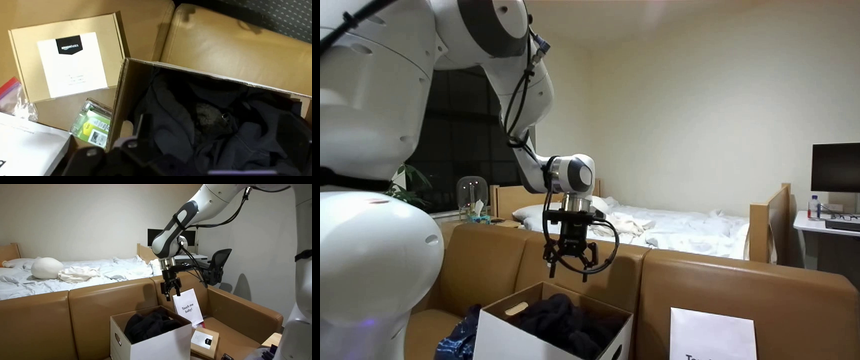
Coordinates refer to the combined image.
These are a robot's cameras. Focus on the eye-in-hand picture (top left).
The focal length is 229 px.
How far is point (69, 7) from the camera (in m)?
0.547
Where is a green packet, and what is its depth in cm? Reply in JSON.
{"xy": [94, 125], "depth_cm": 54.6}
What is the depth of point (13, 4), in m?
0.539
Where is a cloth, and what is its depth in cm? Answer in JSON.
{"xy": [173, 127], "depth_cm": 33.8}
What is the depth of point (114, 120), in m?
0.332
